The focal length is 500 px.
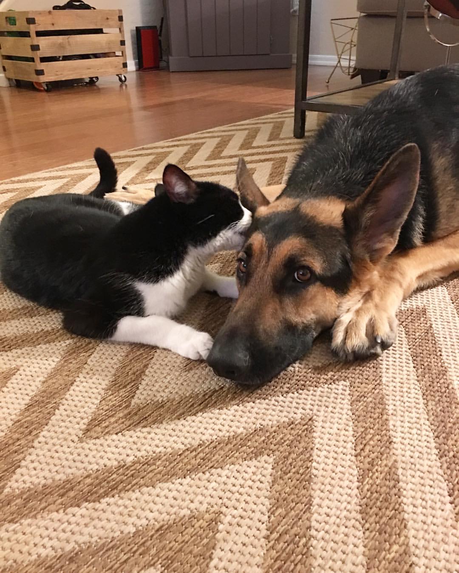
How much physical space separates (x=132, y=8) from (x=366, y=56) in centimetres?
414

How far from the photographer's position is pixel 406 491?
846mm

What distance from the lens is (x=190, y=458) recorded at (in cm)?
94

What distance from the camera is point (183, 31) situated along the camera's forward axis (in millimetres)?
6957

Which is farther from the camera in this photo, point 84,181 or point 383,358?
point 84,181

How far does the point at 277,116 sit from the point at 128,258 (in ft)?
10.5

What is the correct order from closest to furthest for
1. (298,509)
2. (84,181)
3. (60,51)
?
(298,509), (84,181), (60,51)

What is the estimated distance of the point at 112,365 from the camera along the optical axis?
4.04ft

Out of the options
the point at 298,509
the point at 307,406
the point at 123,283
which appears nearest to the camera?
the point at 298,509

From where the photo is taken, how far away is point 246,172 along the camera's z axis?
151 centimetres

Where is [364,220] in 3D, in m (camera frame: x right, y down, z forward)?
(0.32, -0.16, 1.17)

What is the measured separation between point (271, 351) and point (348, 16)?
7.17m

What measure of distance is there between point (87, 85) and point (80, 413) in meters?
6.03

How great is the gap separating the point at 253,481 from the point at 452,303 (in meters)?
0.86

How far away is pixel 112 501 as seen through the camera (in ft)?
2.81

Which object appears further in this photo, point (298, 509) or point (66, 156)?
point (66, 156)

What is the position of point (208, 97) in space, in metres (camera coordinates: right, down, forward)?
(-0.22, -1.96, 5.14)

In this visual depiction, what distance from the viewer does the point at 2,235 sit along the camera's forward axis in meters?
1.55

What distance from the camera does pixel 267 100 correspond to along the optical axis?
493 centimetres

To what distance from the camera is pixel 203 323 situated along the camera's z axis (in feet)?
4.62

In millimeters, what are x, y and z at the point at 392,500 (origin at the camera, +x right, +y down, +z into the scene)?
(273, 359, 831)

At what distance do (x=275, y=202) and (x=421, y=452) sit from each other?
73cm

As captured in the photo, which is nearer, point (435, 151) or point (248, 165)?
point (435, 151)
